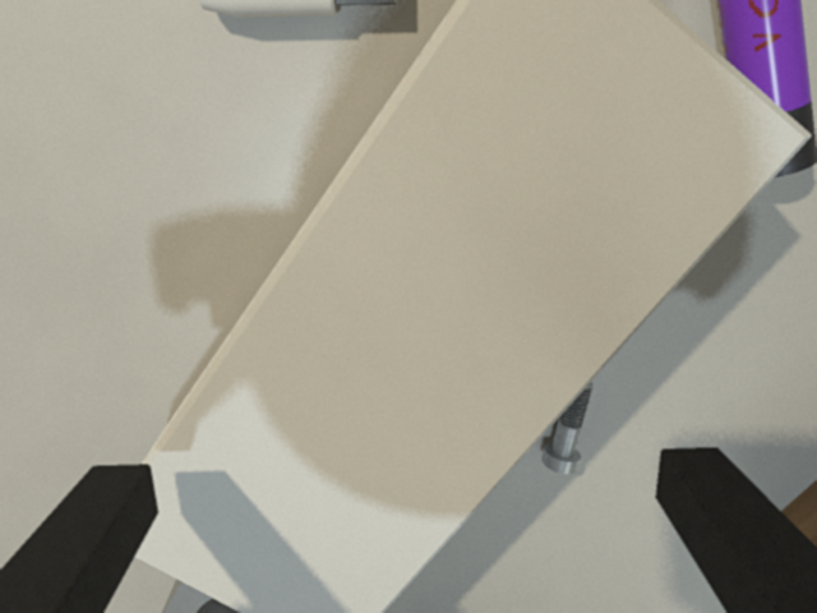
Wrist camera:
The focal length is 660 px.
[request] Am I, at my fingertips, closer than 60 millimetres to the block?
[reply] yes
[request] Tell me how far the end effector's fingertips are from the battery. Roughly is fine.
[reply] 105 millimetres
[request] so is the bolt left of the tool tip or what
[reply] no
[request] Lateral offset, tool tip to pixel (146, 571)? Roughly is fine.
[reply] left: 72 millimetres
